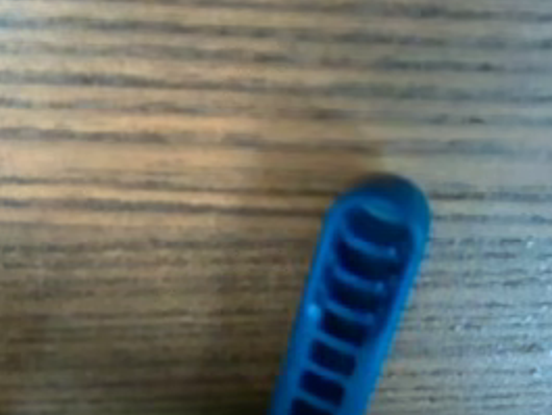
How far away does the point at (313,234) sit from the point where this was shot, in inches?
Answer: 3.4 inches.
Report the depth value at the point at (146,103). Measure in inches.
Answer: I'd say 2.9 inches.
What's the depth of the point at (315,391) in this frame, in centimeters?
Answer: Estimated at 9.1 centimeters.
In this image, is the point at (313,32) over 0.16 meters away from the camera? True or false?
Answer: false
